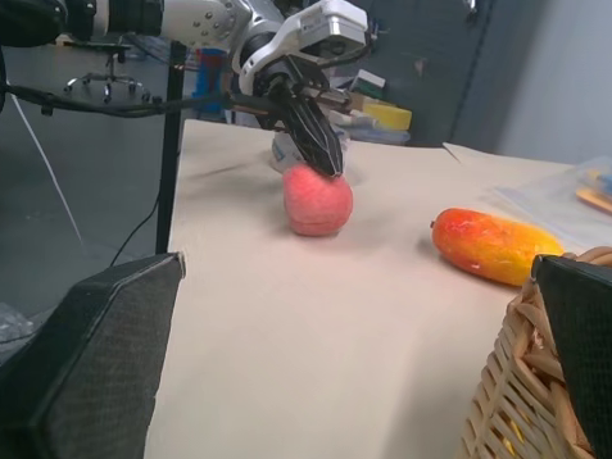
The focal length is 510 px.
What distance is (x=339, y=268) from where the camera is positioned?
37.9 cm

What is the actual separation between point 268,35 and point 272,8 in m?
0.040

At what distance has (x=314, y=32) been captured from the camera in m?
0.372

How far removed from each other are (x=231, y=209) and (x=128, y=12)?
0.557ft

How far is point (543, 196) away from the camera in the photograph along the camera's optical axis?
0.627m

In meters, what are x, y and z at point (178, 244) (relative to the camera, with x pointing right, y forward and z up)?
(-0.091, 0.371, -0.010)

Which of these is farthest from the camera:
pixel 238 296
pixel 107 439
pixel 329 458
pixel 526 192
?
pixel 526 192

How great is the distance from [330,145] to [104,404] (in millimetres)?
348

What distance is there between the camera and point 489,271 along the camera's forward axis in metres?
0.389

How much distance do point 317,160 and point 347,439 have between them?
0.223 metres

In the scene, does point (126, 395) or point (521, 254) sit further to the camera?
point (521, 254)

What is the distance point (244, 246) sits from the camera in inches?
15.09

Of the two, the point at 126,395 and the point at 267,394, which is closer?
the point at 126,395

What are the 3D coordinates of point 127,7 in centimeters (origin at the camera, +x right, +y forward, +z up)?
(-13.2, 38.3, 16.6)

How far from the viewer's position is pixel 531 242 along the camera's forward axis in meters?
0.385

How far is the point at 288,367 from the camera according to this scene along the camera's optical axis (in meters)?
0.275

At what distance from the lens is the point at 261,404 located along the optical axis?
9.74 inches

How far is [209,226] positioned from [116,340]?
0.339 metres

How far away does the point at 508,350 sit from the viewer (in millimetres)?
177

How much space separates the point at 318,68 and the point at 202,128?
0.276 meters

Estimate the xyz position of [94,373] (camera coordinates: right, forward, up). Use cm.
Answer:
(-2.6, 6.2, -1.8)

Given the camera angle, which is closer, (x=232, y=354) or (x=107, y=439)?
(x=107, y=439)

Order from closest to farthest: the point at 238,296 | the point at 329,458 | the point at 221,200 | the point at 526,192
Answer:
the point at 329,458
the point at 238,296
the point at 221,200
the point at 526,192
